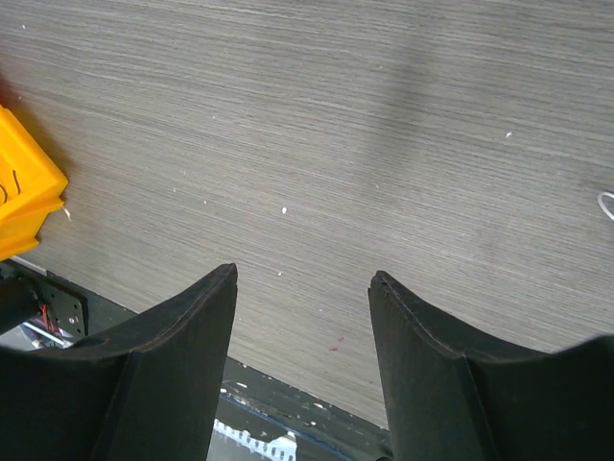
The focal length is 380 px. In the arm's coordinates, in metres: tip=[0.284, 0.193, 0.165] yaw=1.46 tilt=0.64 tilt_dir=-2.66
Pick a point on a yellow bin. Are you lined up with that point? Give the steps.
Yellow bin: pixel (33, 182)
Spot straight below the gripper: (382, 190)
Gap right in the picture ~ -0.328 m
Gap up in the picture ~ -0.015 m (measured parallel to the ground, though from here the point appears above the landing spot)
Picture right, in the arm's axes = (cos(yaw), sin(yaw)) = (cos(1.46), sin(1.46)) = (0.111, 0.994)
Picture up, in the arm's axes = (-sin(yaw), cos(yaw)) = (-0.994, 0.111)
Move = gap right * picture right + gap up * picture up = -0.328 * (0.111, 0.994) + (-0.015) * (-0.994, 0.111) = (-0.021, -0.328) m
New position = tip + move = (0.284, 0.193) + (-0.021, -0.328) = (0.263, -0.135) m
Distance to move = sqrt((-0.021)**2 + (-0.328)**2) = 0.329 m
Lined up (within 0.02 m)? 0.329 >= 0.02, so no
